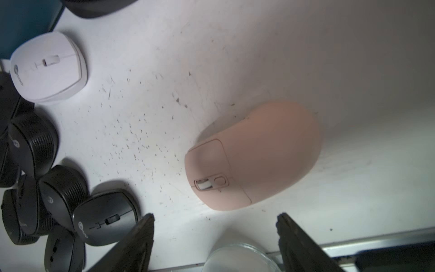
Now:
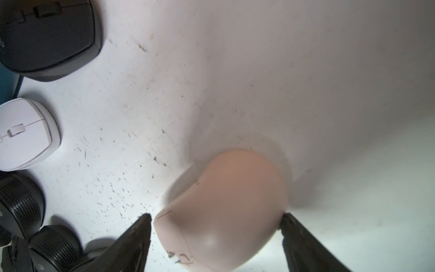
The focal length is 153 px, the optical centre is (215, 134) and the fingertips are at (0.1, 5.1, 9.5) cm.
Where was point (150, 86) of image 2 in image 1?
[184, 30]
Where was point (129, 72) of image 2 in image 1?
[166, 16]
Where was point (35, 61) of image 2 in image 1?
out of view
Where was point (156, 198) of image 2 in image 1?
[173, 139]
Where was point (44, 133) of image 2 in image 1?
[76, 67]
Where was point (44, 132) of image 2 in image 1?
[76, 66]
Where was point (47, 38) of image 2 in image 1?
out of view
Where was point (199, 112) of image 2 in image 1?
[226, 56]
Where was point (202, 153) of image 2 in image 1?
[223, 96]
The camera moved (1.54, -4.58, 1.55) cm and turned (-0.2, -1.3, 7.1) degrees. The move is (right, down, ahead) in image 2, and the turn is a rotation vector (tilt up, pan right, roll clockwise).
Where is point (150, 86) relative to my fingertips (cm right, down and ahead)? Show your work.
Match in image 1: (184, 30)
Lens distortion: small, but non-square pixels can throw off triangulation
Depth by eye ≈ 11.5 cm
Right of the camera ≈ -4.9 cm
Down from the camera ≈ -3.4 cm
From the fingertips = (right, down, depth) - fingertips = (-4.9, -3.4, 11.5) - (0.1, 5.1, 9.5) = (-5.0, -8.5, 2.0) cm
Between the fingers? no
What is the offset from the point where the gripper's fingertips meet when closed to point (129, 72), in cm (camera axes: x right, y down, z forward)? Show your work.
Match in image 1: (166, 16)
Lens distortion: small, but non-square pixels can throw off triangulation
Depth by eye ≈ 11.8 cm
Right of the camera ≈ -6.7 cm
Down from the camera ≈ -4.5 cm
From the fingertips = (right, down, depth) - fingertips = (-6.7, -4.5, 11.8) - (0.1, 5.1, 9.5) = (-6.8, -9.6, 2.3) cm
Between the fingers? no
